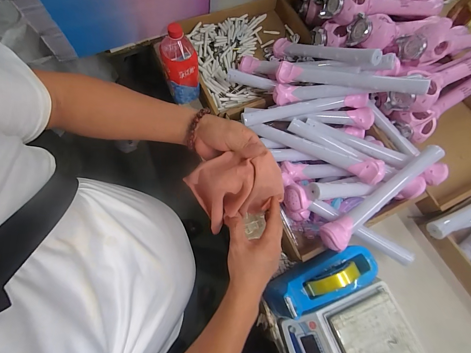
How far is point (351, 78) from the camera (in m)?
0.543
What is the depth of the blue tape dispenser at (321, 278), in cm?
46.8
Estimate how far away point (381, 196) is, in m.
0.479
